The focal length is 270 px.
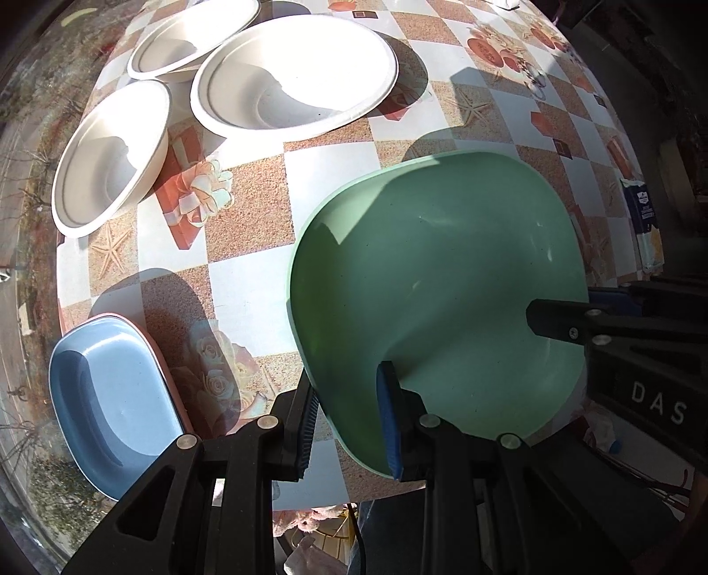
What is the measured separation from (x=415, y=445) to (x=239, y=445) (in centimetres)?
5.3

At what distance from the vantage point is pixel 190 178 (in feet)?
0.56

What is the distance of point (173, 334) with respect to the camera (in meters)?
0.17

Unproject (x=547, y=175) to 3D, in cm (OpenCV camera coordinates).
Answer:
(18.6, -11.7, 18.5)

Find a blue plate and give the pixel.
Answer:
[106, 397]

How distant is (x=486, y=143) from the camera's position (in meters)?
0.18

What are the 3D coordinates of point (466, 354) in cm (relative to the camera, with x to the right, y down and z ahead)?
(6.6, 3.1, 14.1)

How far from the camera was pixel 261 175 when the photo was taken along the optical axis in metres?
0.17

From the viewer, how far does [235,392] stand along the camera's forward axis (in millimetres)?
175

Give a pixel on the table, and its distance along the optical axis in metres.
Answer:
[248, 212], 0.175 metres

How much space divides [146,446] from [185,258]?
165 millimetres

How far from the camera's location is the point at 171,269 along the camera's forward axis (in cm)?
17.2

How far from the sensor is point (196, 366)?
6.84 inches

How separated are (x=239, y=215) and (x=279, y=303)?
0.227ft

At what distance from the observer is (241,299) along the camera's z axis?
175mm

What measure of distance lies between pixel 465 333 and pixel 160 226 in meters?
0.23
